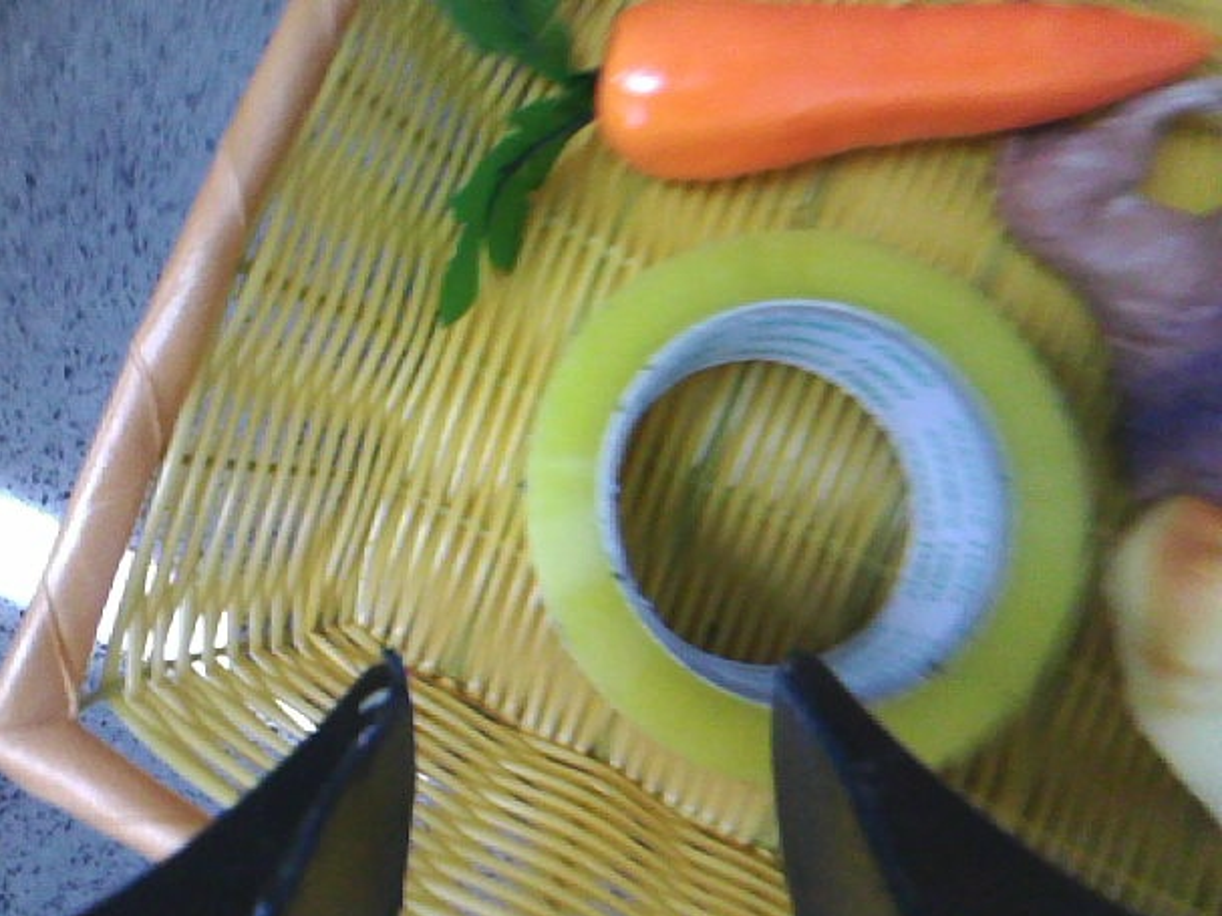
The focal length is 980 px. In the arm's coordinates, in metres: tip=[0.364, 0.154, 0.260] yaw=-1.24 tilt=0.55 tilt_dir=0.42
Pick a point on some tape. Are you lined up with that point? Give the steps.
Tape: pixel (973, 623)
Going straight down, the gripper lands at: (613, 696)
Gap right in the image ~ 0.072 m
Gap up in the image ~ 0.012 m
Image right, in the arm's axes = (cos(yaw), sin(yaw)) = (cos(-1.24), sin(-1.24)) = (0.325, -0.946)
Image up, in the arm's axes = (-sin(yaw), cos(yaw)) = (0.946, 0.325)
Move = gap right * image right + gap up * image up = 0.072 * (0.325, -0.946) + 0.012 * (0.946, 0.325) = (0.035, -0.064) m
Target = tip + move = (0.364, 0.154) + (0.035, -0.064) = (0.399, 0.090) m
Distance to move = sqrt(0.035**2 + (-0.064)**2) = 0.073 m
Lined up (within 0.02 m)? 0.073 >= 0.02, so no
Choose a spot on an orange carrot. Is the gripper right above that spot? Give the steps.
Orange carrot: pixel (719, 89)
Going straight down, the gripper lands at: (613, 696)
Gap right in the image ~ 0.029 m
Gap up in the image ~ 0.131 m
Image right, in the arm's axes = (cos(yaw), sin(yaw)) = (cos(-1.24), sin(-1.24)) = (0.325, -0.946)
Image up, in the arm's axes = (-sin(yaw), cos(yaw)) = (0.946, 0.325)
Move = gap right * image right + gap up * image up = 0.029 * (0.325, -0.946) + 0.131 * (0.946, 0.325) = (0.133, 0.015) m
Target = tip + move = (0.364, 0.154) + (0.133, 0.015) = (0.497, 0.169) m
Distance to move = sqrt(0.133**2 + 0.015**2) = 0.134 m
Lined up (within 0.02 m)? 0.134 >= 0.02, so no
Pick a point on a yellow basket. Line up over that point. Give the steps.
Yellow basket: pixel (307, 462)
Going straight down, the gripper lands at: (613, 696)
Gap right in the image ~ -0.070 m
Gap up in the image ~ 0.055 m
Image right, in the arm's axes = (cos(yaw), sin(yaw)) = (cos(-1.24), sin(-1.24)) = (0.325, -0.946)
Image up, in the arm's axes = (-sin(yaw), cos(yaw)) = (0.946, 0.325)
Move = gap right * image right + gap up * image up = -0.070 * (0.325, -0.946) + 0.055 * (0.946, 0.325) = (0.029, 0.084) m
Target = tip + move = (0.364, 0.154) + (0.029, 0.084) = (0.393, 0.238) m
Distance to move = sqrt(0.029**2 + 0.084**2) = 0.089 m
Already lined up (within 0.02 m)? 0.089 >= 0.02, so no
